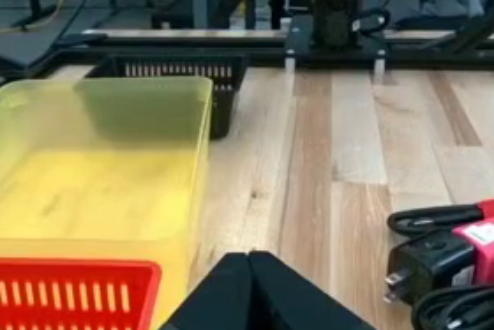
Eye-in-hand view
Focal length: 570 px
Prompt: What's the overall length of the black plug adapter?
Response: 5.1cm

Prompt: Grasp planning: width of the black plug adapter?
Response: 3.2cm

